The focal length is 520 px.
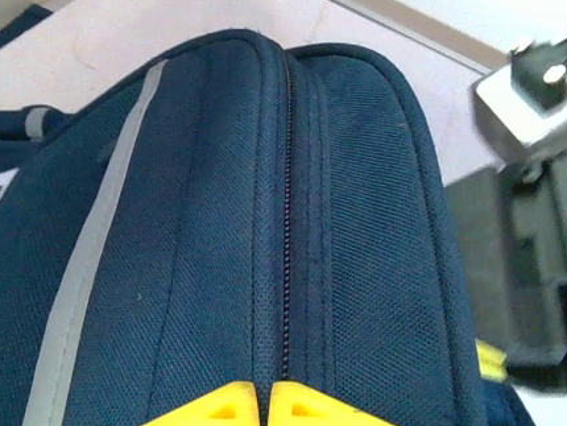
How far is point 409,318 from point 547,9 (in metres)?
0.57

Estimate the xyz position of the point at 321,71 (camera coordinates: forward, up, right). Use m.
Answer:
(0.160, 0.043, 0.011)

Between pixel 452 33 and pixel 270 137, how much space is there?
0.56 meters

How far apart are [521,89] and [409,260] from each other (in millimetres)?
117

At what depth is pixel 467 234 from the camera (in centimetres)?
16.7

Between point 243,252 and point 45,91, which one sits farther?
point 45,91

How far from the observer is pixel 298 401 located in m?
0.08

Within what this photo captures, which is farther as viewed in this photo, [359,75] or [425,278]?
[359,75]

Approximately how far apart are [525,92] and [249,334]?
0.15m

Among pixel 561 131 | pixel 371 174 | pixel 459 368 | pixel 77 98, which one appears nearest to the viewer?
pixel 459 368

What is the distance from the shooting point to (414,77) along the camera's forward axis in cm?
53.7

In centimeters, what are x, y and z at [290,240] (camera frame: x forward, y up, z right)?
(12.0, -0.6, 0.2)

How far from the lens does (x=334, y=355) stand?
107 millimetres

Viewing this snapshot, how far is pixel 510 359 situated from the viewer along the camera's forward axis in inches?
6.05

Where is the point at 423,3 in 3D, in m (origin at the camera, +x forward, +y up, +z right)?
(0.630, 0.251, 0.168)

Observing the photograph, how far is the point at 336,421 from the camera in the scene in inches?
2.98

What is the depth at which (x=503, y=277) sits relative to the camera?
15.8 centimetres

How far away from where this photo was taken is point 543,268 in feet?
0.52

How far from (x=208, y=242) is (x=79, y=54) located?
42.9 centimetres

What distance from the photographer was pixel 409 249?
11.7cm

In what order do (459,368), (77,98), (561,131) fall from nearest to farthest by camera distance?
(459,368) < (561,131) < (77,98)

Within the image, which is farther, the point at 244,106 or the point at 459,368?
the point at 244,106
